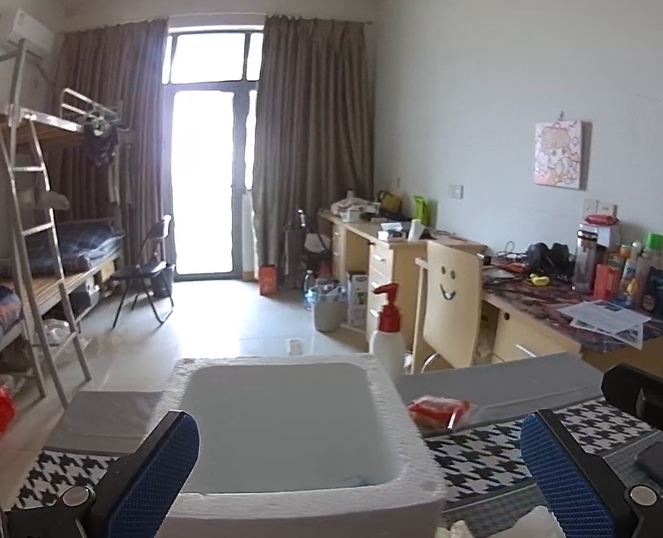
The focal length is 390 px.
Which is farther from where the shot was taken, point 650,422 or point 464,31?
point 464,31

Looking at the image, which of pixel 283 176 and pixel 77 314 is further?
pixel 283 176

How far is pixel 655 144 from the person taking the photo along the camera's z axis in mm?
948

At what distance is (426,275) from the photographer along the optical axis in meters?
1.504

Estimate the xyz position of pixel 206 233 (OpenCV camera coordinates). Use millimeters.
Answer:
(-1261, -364, 3793)

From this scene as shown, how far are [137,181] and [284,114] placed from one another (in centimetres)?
154.7

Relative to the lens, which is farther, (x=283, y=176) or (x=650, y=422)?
(x=283, y=176)

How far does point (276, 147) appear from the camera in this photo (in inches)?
142.83

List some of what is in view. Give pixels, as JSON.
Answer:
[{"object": "blue mask", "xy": [357, 481]}]

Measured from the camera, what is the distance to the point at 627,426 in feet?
1.390

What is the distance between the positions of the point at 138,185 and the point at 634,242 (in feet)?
12.269

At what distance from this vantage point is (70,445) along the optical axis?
1.258ft

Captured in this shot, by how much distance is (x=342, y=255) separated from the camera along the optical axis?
9.378ft

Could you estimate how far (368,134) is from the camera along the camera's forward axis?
3.785m

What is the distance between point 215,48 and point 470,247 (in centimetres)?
325.3

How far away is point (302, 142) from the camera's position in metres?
3.670

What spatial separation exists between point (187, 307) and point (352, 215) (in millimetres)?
1534

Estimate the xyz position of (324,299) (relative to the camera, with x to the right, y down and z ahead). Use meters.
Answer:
(-0.051, 0.214, 2.716)
